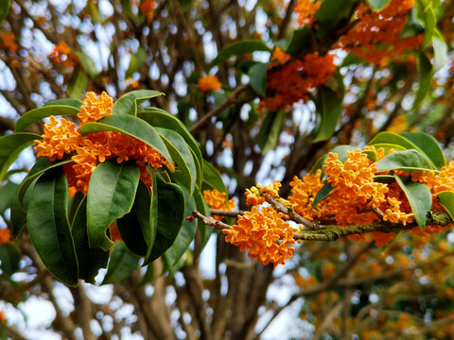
Tell me the width of the dense flower bunch at (x=94, y=145) in the real world.
[A] 92 millimeters
[B] 162 millimeters
A

Camera distance of the dense flower bunch at (x=94, y=145)?
[A] 428 millimeters
[B] 932 millimeters
[C] 2031 millimeters
A

Width across the green leaf at (x=53, y=227), please.
[A] 28 millimeters
[B] 43 millimeters
A

